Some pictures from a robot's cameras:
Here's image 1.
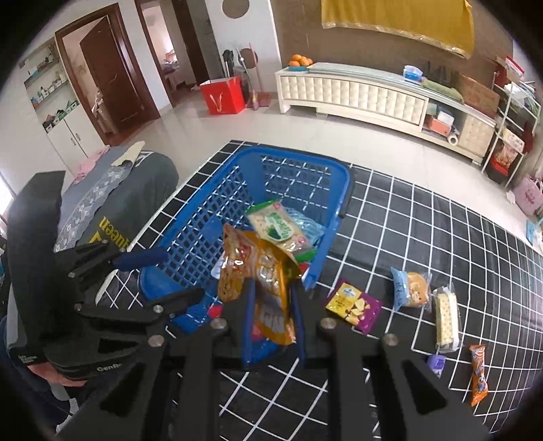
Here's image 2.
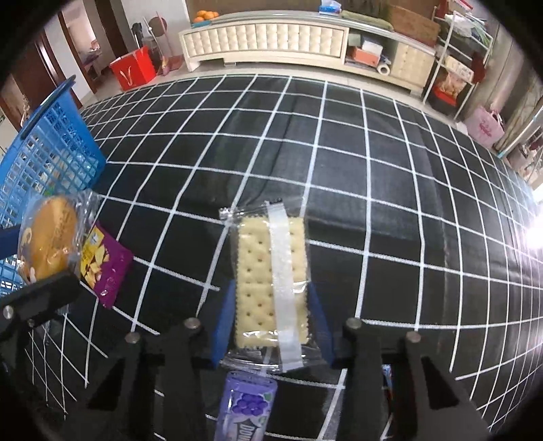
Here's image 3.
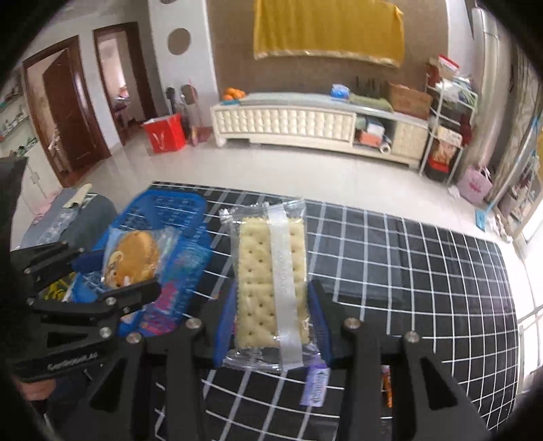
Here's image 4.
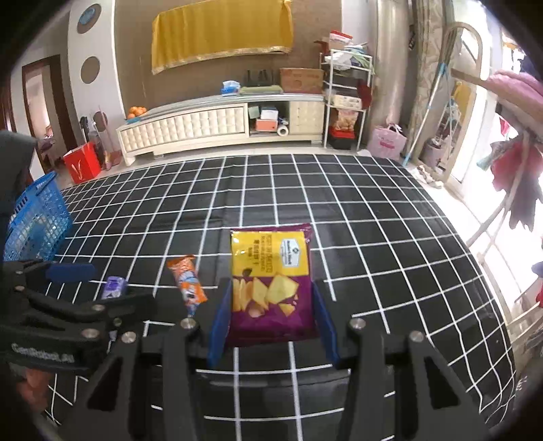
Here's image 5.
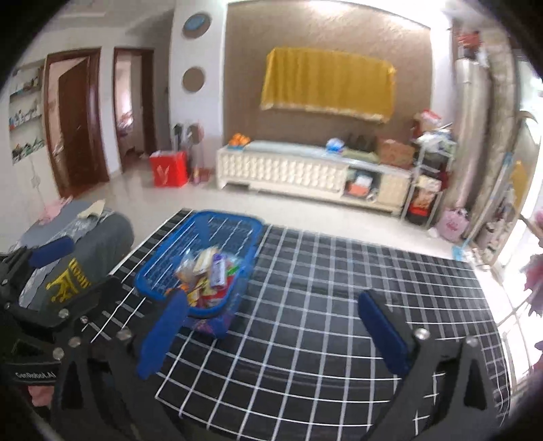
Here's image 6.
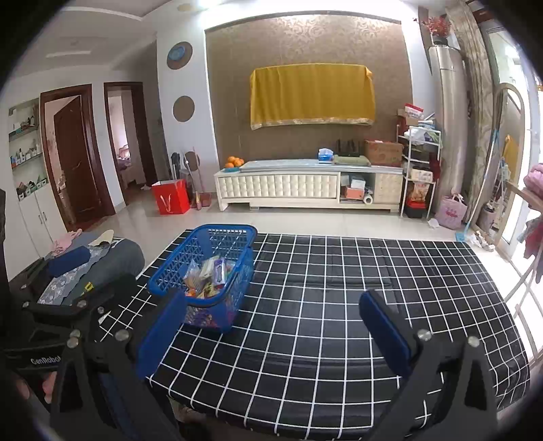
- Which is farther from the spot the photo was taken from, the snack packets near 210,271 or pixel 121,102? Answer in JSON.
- {"estimate": "pixel 121,102"}
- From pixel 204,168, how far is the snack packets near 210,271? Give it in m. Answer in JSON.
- {"estimate_m": 2.032}
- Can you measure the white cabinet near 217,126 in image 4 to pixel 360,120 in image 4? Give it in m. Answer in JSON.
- {"estimate_m": 1.127}
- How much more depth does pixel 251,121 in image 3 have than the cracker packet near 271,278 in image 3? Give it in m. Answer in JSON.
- {"estimate_m": 1.373}
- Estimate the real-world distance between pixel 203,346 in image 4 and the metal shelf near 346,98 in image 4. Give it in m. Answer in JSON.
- {"estimate_m": 1.663}
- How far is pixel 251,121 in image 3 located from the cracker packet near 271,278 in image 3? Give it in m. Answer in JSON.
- {"estimate_m": 1.646}
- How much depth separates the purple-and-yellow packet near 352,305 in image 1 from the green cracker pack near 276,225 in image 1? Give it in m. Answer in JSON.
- {"estimate_m": 0.045}
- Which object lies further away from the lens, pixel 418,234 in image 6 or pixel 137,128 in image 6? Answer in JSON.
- {"estimate": "pixel 137,128 in image 6"}
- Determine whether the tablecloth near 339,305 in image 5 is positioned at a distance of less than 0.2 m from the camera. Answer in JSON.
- {"estimate": false}
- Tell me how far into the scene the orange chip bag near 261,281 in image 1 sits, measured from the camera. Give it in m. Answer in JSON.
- {"estimate_m": 0.117}
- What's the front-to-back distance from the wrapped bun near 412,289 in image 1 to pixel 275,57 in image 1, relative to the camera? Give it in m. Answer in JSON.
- {"estimate_m": 1.184}
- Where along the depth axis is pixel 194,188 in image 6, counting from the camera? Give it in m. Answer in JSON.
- {"estimate_m": 2.237}
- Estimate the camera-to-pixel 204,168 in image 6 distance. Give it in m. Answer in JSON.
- {"estimate_m": 2.225}
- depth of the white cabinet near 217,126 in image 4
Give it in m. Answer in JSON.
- {"estimate_m": 1.415}
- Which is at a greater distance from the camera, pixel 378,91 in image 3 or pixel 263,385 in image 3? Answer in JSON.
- {"estimate": "pixel 378,91 in image 3"}
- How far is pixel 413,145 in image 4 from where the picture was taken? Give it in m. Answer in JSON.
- {"estimate_m": 1.287}
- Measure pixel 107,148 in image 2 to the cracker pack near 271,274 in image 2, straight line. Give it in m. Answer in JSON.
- {"estimate_m": 0.298}
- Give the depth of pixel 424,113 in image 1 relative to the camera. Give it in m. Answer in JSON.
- {"estimate_m": 0.968}
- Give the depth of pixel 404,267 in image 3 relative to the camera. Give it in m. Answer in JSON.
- {"estimate_m": 0.354}
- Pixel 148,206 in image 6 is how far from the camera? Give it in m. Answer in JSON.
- {"estimate_m": 2.492}
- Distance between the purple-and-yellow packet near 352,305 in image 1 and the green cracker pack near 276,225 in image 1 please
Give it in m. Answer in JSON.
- {"estimate_m": 0.161}
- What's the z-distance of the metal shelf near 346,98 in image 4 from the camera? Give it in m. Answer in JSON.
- {"estimate_m": 1.242}
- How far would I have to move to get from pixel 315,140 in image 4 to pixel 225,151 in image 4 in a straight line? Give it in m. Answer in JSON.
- {"estimate_m": 0.735}
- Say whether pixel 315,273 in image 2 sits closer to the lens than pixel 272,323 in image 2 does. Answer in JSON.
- {"estimate": false}
